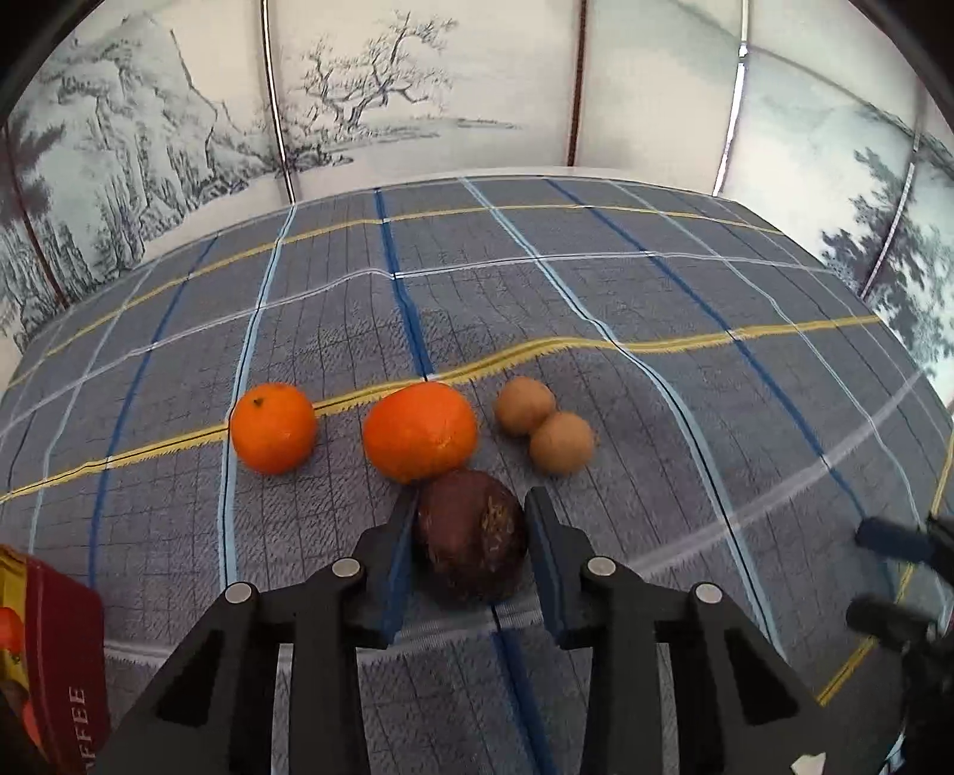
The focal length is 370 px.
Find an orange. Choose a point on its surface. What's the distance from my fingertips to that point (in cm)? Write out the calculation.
Where the fingertips would meet: pixel (474, 501), depth ≈ 13.1 cm
Orange: pixel (418, 431), depth ≈ 11.5 cm
Forward = object depth - fingertip depth = 11.5 - 13.1 = -1.6 cm
Right of the fingertips ≈ -1.7 cm
Down from the fingertips ≈ -2.6 cm
Total distance = √(forward² + right² + down²) = √((-1.6)² + (-1.7)² + (-2.6)²) = 3.5 cm
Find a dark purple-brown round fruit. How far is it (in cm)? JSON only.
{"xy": [471, 526], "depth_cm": 9.6}
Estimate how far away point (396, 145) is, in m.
0.463
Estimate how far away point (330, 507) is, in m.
0.133
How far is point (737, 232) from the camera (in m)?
0.358
